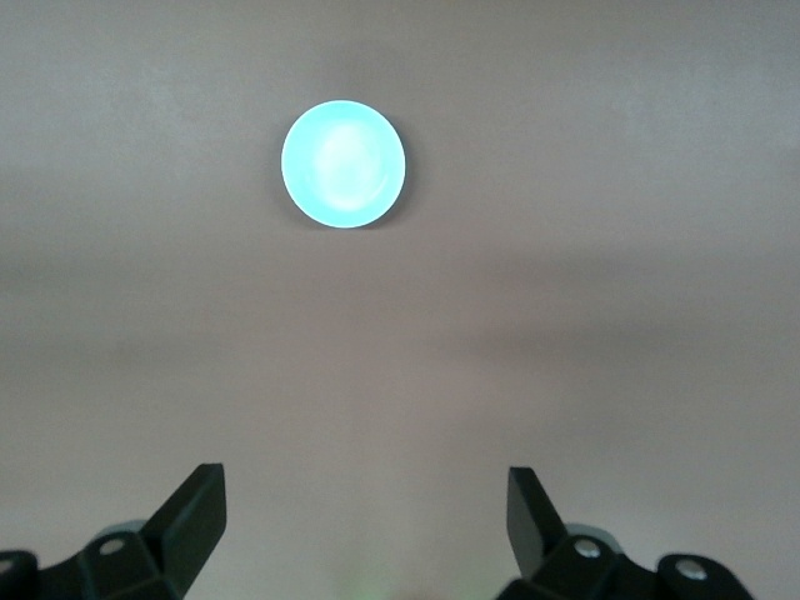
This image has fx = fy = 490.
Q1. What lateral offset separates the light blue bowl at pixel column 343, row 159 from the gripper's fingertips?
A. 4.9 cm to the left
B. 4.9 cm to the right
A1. A.

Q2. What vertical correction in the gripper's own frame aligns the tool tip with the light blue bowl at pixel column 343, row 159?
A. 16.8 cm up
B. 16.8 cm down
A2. A.

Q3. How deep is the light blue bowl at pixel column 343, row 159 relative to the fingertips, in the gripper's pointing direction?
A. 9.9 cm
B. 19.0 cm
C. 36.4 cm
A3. C.

